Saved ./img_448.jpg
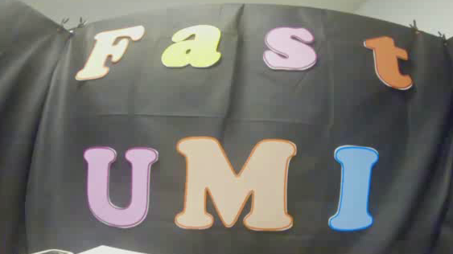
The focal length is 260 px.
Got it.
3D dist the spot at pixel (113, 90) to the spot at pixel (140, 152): 0.296 m
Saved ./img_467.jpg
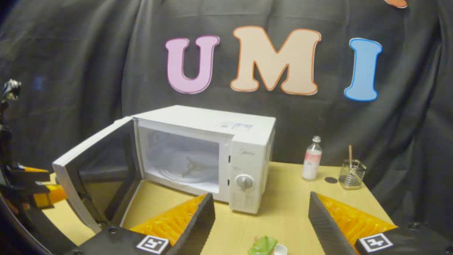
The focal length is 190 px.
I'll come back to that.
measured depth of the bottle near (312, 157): 0.652 m
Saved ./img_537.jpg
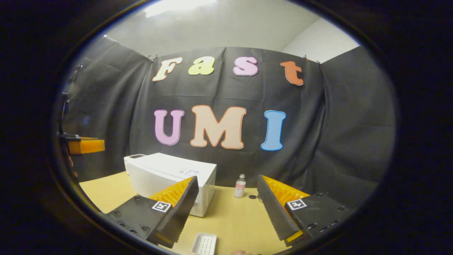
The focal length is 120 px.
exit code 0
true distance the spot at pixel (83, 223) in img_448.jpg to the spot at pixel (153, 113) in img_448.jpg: 0.501 m
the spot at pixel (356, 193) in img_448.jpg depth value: 0.738 m
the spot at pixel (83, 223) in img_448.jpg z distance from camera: 0.742 m
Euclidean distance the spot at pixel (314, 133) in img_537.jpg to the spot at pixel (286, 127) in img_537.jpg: 0.272 m
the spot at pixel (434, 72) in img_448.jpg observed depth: 0.788 m
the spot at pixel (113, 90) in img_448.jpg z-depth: 0.893 m
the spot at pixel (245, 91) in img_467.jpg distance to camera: 0.798 m
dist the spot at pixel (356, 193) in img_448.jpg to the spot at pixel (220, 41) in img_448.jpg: 0.775 m
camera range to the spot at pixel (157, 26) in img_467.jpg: 0.786 m
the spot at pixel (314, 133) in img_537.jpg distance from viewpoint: 0.702 m
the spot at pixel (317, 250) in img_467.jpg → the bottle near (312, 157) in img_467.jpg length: 0.405 m
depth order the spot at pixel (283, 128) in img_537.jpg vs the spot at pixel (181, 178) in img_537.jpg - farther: the spot at pixel (283, 128) in img_537.jpg
